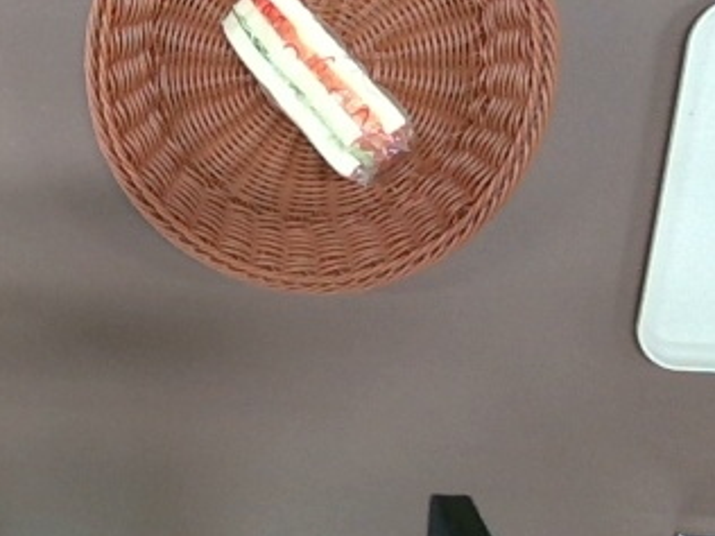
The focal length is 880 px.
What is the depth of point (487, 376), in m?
0.651
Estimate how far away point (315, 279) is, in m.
0.583
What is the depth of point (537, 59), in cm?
53.1
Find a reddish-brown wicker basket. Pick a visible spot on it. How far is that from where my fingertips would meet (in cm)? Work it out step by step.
Where the fingertips would meet: at (176, 507), depth: about 16.3 cm
Reddish-brown wicker basket: at (191, 204), depth: about 59.3 cm
Ahead = object depth - fingertip depth = 59.3 - 16.3 = 43.0 cm
Right of the fingertips: about -2.2 cm
Down from the fingertips: about -6.7 cm
Straight-line distance = sqrt(ahead^2 + right^2 + down^2) = sqrt(43.0^2 + (-2.2)^2 + (-6.7)^2) = 43.6 cm
